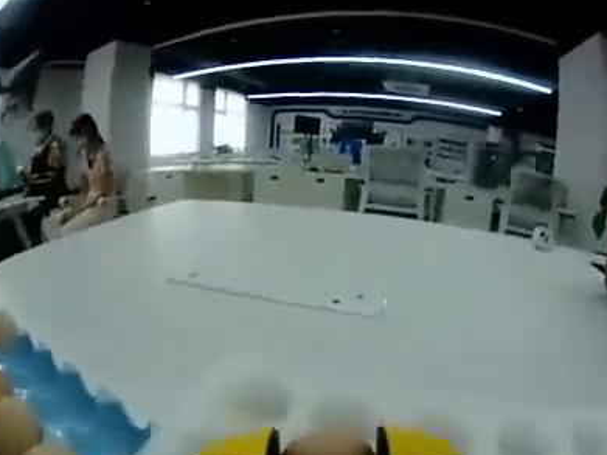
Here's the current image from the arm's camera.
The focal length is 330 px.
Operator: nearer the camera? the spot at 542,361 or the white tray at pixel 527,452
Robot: the white tray at pixel 527,452
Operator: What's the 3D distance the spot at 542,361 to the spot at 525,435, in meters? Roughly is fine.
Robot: approx. 0.1 m
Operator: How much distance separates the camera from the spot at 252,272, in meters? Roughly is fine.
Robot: approx. 0.5 m
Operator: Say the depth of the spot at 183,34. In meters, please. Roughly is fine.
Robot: approx. 3.7 m
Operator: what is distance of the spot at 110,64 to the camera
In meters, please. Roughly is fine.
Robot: approx. 3.3 m
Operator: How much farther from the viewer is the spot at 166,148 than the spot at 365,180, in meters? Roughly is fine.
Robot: approx. 2.9 m
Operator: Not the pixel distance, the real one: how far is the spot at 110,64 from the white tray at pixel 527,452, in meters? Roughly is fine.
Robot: approx. 4.7 m
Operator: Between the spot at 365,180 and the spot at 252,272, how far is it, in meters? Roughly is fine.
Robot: approx. 2.1 m
